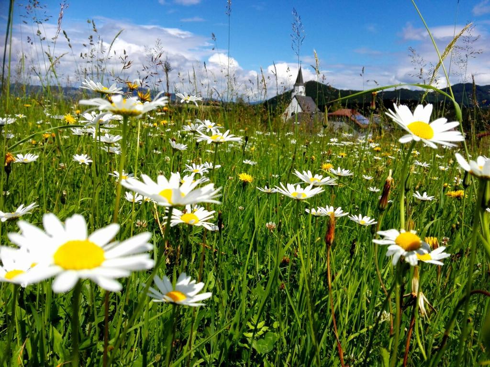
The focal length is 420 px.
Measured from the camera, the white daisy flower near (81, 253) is 5.9 in away.
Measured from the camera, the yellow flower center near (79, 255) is 5.9 in away.
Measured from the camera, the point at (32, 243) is 5.9 in away.
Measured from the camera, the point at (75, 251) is 5.9 in away.
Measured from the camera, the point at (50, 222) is 6.2 in away.
